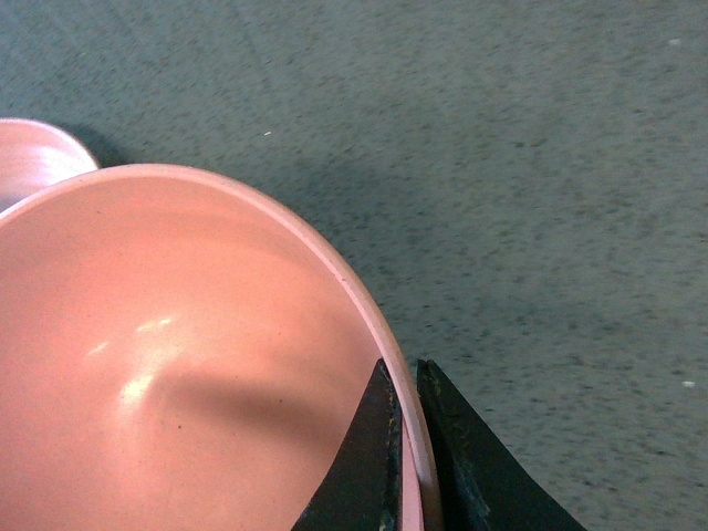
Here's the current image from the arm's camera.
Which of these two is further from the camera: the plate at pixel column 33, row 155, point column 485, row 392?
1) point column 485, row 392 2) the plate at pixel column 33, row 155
2
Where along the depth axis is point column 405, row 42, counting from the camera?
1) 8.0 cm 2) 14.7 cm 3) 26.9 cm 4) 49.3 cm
3
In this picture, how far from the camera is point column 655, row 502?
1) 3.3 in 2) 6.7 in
2
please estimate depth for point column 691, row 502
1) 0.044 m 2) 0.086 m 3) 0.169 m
3
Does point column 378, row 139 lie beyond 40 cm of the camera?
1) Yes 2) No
2
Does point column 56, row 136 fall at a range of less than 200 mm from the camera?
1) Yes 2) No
2
